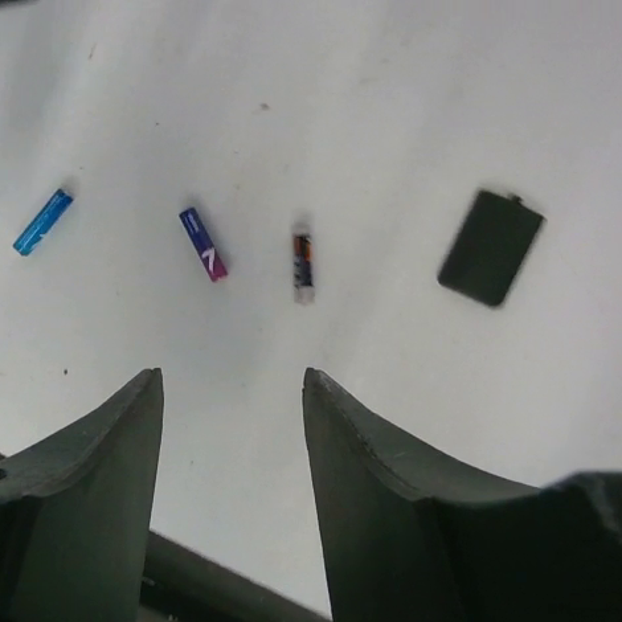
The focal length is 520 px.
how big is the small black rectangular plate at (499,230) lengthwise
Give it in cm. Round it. Roughly 6 cm at its longest.
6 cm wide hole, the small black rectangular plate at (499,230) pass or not Yep.
